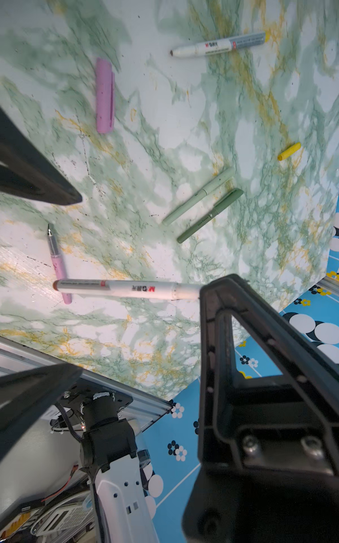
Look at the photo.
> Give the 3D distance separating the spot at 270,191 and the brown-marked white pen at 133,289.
Around 378 millimeters.
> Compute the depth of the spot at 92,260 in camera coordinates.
Around 284 millimeters.
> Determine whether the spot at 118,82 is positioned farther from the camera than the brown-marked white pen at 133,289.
Yes.
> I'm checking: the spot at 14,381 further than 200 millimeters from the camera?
No.
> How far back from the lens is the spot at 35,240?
Around 239 millimeters.
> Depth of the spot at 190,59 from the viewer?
Around 219 millimeters.
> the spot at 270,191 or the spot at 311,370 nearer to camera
The spot at 311,370.
